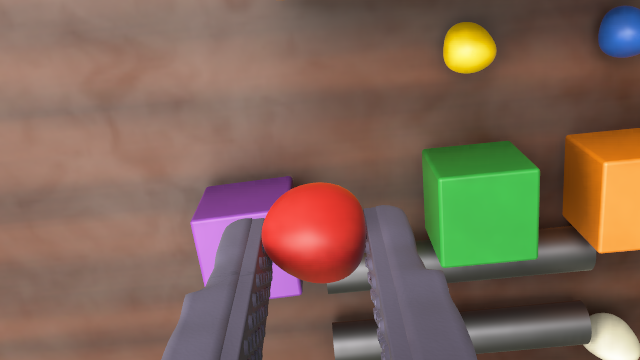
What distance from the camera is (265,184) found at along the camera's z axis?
340 millimetres

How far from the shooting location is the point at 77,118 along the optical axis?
1.106 ft

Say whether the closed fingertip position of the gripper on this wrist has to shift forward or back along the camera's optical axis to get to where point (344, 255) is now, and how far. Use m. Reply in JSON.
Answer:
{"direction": "back", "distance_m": 0.025}

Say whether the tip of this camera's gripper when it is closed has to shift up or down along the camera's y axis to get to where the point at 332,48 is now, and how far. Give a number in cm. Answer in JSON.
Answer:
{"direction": "up", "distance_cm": 8.6}

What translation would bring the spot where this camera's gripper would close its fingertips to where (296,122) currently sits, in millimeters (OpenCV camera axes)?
(-12, -48, 171)

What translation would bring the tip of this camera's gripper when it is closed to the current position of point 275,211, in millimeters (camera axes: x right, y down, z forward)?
(-10, -9, -20)

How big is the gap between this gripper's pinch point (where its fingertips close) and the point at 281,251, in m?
0.026

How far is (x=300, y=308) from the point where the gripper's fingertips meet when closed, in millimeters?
221

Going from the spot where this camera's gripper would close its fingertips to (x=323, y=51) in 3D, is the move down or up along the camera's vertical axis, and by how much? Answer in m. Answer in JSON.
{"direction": "up", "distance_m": 0.085}

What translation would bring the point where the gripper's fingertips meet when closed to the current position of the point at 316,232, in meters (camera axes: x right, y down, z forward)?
(0.000, -0.004, -0.026)

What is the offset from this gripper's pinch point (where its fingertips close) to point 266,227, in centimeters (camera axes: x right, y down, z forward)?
(-1.2, -0.5, -2.0)

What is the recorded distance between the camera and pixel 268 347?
389 mm

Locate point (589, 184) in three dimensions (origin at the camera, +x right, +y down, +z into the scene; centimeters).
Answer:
(13.8, 0.2, 31.5)

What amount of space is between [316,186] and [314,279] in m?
0.023

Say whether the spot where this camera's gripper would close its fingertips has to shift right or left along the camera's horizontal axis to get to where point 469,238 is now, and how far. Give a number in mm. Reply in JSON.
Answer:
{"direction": "right", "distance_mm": 76}

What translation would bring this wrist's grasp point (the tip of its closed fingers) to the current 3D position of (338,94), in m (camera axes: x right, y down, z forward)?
(0.011, -0.063, 0.166)

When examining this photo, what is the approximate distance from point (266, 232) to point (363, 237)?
23 millimetres

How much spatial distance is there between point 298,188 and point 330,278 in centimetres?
2.3

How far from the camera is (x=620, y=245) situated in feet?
1.021

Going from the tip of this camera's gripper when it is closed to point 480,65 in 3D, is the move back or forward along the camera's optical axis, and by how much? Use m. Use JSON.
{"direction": "forward", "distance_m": 0.139}
